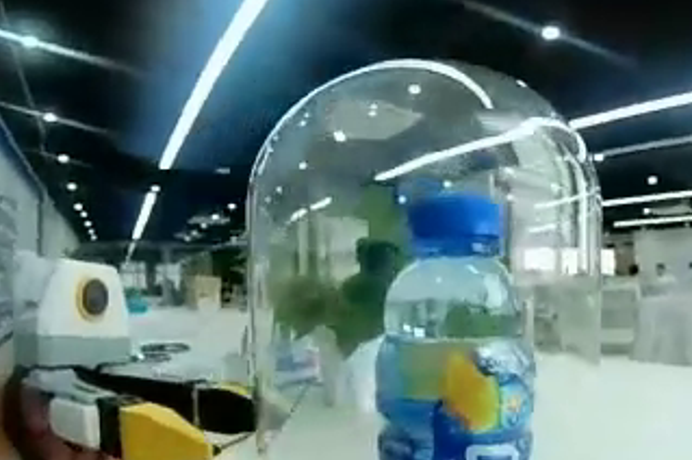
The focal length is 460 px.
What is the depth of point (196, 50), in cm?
283.7
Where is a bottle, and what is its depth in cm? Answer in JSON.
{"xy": [454, 361], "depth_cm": 17.2}
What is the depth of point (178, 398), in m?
0.239
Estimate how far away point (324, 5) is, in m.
2.645
